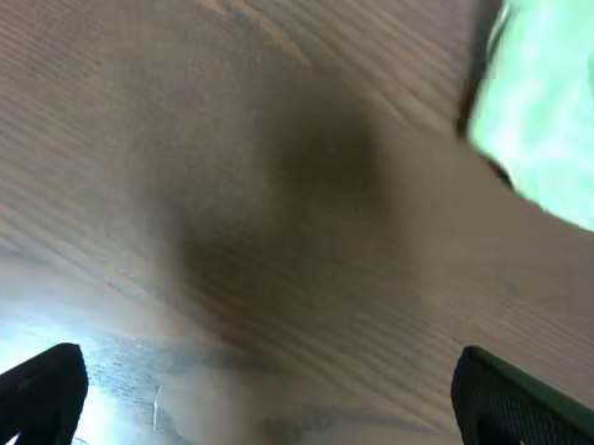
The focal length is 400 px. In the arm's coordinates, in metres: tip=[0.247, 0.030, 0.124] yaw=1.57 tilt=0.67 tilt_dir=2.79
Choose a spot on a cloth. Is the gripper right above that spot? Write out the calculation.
Cloth: pixel (578, 118)
Where the gripper would land: (199, 321)
Offset right in the picture ≈ 0.282 m
Offset up in the picture ≈ 0.150 m
Picture right, in the arm's axes = (cos(yaw), sin(yaw)) = (cos(1.57), sin(1.57)) = (0.001, 1.000)
Picture up, in the arm's axes = (-sin(yaw), cos(yaw)) = (-1.000, 0.001)
Move = offset right × picture right + offset up × picture up = 0.282 × (0.001, 1.000) + 0.150 × (-1.000, 0.001) = (-0.150, 0.282) m
Target = tip + move = (0.247, 0.030) + (-0.150, 0.282) = (0.097, 0.312) m
Length of the move = √((-0.150)² + 0.282²) = 0.319 m
Lined up (within 0.02 m)? 0.319 ≥ 0.02, so no
